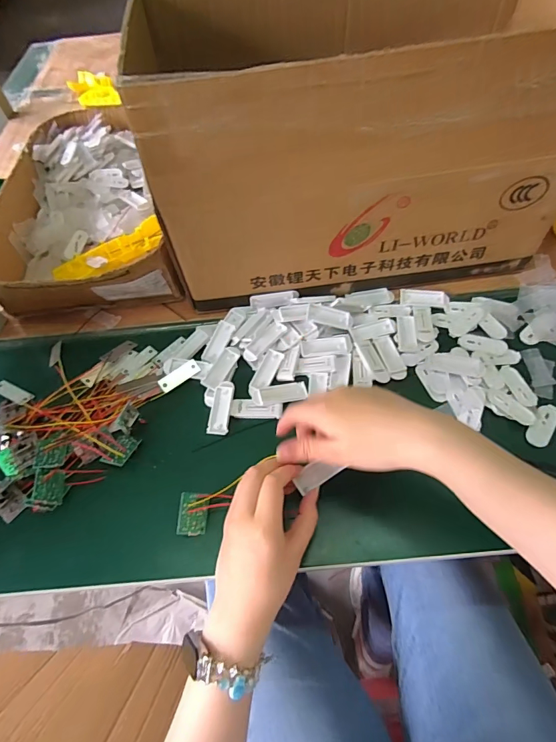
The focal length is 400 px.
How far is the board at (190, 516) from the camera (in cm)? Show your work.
Edge pixels: (192, 492), (192, 536)
Physical size: about 4.0 cm
Apparent size = 536 - 492 = 44 px
Distance from the camera = focal length * physical size / apparent size = 400 * 4.0 / 44 = 36.4 cm
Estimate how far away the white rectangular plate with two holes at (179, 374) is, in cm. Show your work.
Edge pixels: (160, 388), (198, 364)
Physical size: about 5.0 cm
Apparent size = sqrt((198 - 160)^2 + (388 - 364)^2) = 45 px
Distance from the camera = focal length * physical size / apparent size = 400 * 5.0 / 45 = 44.4 cm
